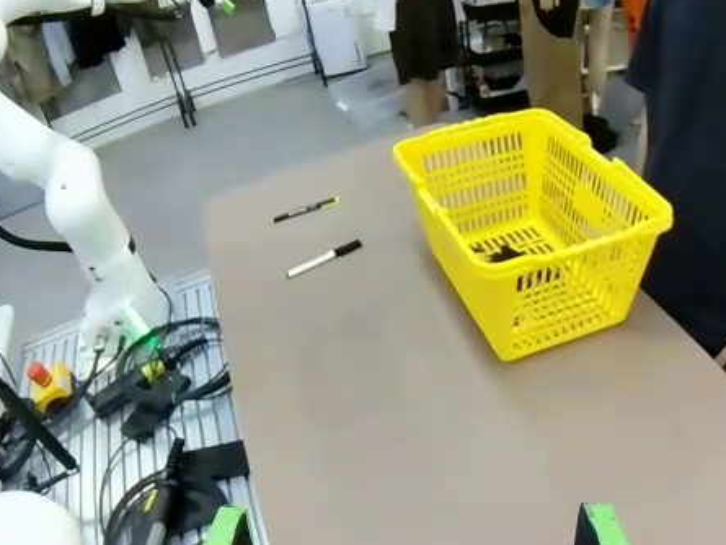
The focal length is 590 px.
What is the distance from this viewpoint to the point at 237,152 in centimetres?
366.1

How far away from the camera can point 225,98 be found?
176.49 inches

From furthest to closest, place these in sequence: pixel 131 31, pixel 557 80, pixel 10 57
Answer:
1. pixel 131 31
2. pixel 10 57
3. pixel 557 80

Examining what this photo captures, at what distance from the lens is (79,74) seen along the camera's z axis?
12.982 ft

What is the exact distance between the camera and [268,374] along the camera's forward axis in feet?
2.667

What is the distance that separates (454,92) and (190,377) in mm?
2839

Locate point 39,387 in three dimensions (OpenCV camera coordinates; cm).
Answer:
(-62.2, 20.4, 100.8)

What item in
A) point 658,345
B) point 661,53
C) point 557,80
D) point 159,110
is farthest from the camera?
point 159,110

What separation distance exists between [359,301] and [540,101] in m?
1.711

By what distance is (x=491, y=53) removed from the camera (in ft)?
9.946

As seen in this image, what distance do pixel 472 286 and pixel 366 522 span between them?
1.048 feet

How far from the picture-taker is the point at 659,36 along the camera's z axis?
80.1cm

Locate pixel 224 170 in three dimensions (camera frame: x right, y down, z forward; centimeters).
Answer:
(-83.4, -62.0, 348.2)

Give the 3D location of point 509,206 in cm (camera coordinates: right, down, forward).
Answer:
(23.8, -11.1, 94.9)

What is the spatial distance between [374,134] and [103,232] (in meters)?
2.610

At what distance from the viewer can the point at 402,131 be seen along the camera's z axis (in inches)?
134.38

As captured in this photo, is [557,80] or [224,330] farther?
[557,80]

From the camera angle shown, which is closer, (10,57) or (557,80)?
(557,80)

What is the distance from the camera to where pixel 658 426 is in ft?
2.028

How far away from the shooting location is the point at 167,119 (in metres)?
4.419

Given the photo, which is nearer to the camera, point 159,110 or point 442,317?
point 442,317

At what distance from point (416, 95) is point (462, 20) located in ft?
2.096

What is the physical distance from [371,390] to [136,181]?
3.373 metres
